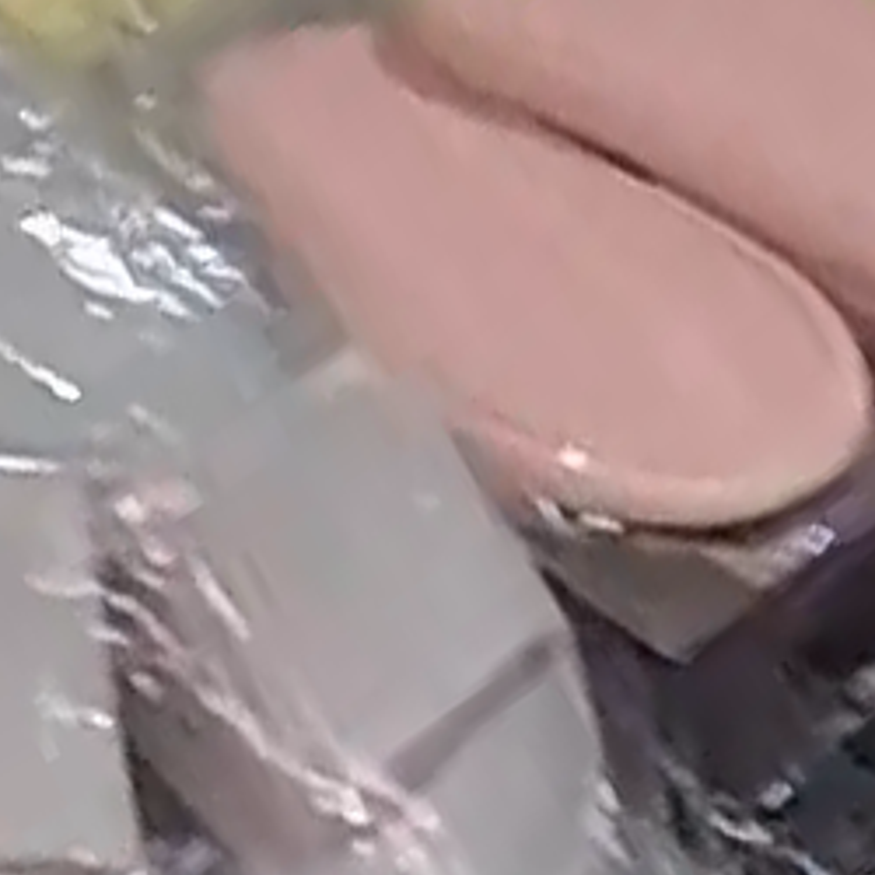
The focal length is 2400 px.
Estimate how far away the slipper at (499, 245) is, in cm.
66.2
